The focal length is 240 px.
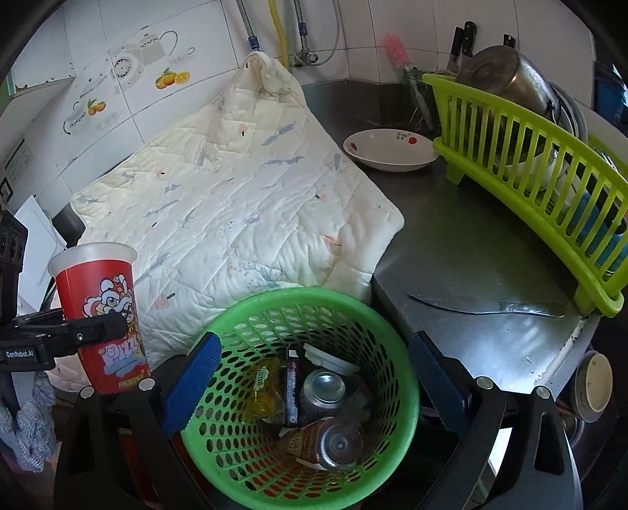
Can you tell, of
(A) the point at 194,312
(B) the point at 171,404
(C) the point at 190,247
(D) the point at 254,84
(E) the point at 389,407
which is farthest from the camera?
(D) the point at 254,84

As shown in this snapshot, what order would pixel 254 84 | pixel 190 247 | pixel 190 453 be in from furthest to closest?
pixel 254 84 → pixel 190 247 → pixel 190 453

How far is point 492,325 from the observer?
7.59 inches

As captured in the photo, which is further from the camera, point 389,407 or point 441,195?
point 441,195

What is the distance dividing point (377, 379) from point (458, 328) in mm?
149

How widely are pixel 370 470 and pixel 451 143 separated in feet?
1.445

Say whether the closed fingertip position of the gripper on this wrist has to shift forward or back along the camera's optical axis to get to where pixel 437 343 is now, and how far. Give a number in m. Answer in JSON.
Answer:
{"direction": "forward", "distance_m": 0.068}

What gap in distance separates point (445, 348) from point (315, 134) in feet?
1.502

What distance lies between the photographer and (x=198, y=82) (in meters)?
0.454

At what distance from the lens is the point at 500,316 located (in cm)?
19.6

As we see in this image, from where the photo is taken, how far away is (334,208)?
32.2cm

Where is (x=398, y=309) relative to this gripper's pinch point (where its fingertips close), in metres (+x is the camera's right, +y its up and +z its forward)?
(0.084, -0.006, 0.099)

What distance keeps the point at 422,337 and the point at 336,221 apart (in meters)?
0.223

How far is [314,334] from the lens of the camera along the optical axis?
1.165 feet

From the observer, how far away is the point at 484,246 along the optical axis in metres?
0.255

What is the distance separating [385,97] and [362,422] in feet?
2.320

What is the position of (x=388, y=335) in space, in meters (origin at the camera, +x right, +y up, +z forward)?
(0.080, -0.072, 0.240)

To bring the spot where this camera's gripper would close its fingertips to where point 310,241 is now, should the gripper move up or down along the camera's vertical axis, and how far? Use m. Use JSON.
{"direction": "up", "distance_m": 0.067}

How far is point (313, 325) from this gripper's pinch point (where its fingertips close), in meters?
0.214

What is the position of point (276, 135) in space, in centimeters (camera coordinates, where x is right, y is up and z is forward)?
(-8.6, 30.4, 49.4)

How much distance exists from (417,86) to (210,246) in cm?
58.5

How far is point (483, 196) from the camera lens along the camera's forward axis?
31.5 cm

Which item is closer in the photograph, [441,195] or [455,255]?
[455,255]

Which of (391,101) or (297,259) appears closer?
(297,259)

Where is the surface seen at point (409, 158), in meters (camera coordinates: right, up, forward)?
(0.186, 0.210, 0.409)

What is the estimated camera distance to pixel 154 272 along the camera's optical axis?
30.9 cm

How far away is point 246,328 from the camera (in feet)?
1.027
